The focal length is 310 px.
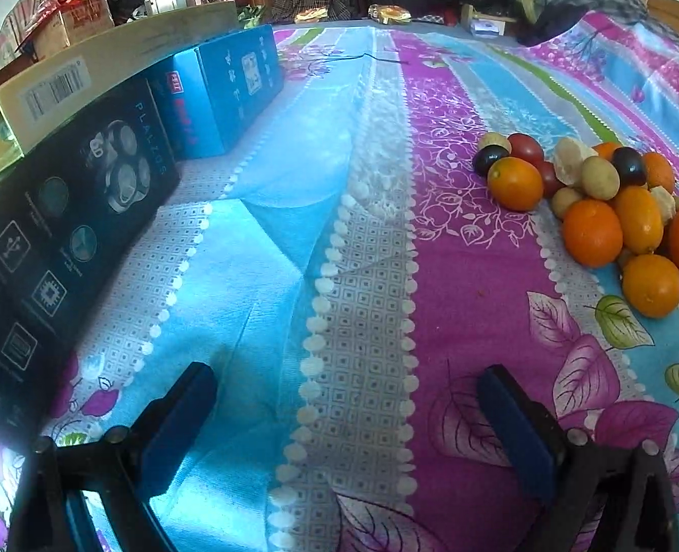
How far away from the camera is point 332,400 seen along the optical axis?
0.092m

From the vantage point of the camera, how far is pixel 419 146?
187mm

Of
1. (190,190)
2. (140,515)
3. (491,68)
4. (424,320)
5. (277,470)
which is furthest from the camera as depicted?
(491,68)

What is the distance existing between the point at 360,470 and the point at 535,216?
0.151 meters

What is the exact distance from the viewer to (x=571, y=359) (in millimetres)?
95

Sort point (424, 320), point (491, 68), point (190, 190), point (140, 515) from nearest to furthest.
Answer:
1. point (140, 515)
2. point (424, 320)
3. point (190, 190)
4. point (491, 68)

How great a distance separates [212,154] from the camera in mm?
180

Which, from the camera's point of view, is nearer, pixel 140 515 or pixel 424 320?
pixel 140 515

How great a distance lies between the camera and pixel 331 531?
0.215ft

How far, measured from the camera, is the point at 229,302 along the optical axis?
113 millimetres

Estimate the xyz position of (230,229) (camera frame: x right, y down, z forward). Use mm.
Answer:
(-49, -21, 134)

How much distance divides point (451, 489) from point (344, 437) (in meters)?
0.037

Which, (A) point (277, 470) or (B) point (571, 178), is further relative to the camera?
(B) point (571, 178)

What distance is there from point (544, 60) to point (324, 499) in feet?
2.728

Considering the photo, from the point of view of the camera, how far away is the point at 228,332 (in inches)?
4.19

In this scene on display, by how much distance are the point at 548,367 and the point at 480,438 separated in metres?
0.040

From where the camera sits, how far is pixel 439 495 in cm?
7.1

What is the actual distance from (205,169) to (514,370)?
0.192m

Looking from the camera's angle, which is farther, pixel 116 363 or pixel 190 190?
pixel 190 190

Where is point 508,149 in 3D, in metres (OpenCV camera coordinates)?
(0.105, -0.080, 0.164)

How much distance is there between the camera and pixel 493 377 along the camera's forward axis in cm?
8.4

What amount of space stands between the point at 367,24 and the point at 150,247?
810 millimetres

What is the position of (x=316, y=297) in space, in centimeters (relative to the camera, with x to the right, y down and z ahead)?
(-0.9, 0.8, 11.5)
